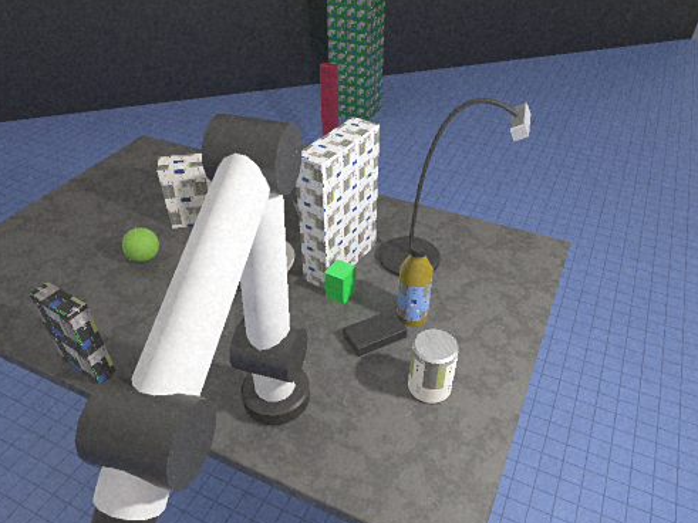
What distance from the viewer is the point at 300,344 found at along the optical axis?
2.780 feet

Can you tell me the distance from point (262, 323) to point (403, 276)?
0.315m

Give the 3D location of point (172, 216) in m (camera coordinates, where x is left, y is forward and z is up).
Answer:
(0.412, 1.295, 0.104)

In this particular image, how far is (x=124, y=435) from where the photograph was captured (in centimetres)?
47.4

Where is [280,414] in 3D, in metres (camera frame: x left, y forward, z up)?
(0.109, 0.871, -0.243)

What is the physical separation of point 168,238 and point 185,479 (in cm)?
86.8

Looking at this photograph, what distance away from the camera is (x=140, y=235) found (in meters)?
1.181

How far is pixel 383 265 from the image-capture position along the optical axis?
119.0 cm

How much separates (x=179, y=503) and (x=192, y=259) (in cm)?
108.1

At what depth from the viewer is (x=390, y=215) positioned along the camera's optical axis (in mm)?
1354

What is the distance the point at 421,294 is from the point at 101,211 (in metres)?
0.851

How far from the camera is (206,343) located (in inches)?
21.33

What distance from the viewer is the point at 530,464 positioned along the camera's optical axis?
1.488m

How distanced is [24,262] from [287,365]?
767 millimetres

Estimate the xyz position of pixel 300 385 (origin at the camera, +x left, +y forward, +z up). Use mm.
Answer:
(80, 910, -207)

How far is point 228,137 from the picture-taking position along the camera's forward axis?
638 mm

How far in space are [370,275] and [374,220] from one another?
0.122 m

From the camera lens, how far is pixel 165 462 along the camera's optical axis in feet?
1.523
